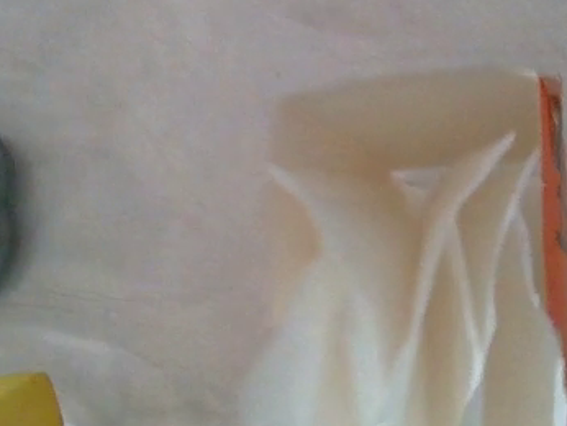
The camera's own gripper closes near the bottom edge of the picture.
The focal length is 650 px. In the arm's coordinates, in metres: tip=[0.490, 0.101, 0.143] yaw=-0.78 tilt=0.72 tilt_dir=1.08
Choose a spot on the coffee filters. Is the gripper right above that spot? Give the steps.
Coffee filters: at (417, 325)
Going straight down, the gripper lands at: (384, 387)
Gap right in the picture ≈ 0.006 m
Gap up in the picture ≈ 0.012 m
Picture right, in the arm's axes = (cos(yaw), sin(yaw)) = (cos(-0.78), sin(-0.78)) = (0.711, -0.703)
Picture up, in the arm's axes = (-sin(yaw), cos(yaw)) = (0.703, 0.711)
Move = gap right × picture right + gap up × picture up = 0.006 × (0.711, -0.703) + 0.012 × (0.703, 0.711) = (0.013, 0.004) m
New position = tip + move = (0.490, 0.101) + (0.013, 0.004) = (0.503, 0.105) m
Distance to move = √(0.013² + 0.004²) = 0.014 m
Lined up (within 0.02 m)? 0.014 < 0.02, so yes
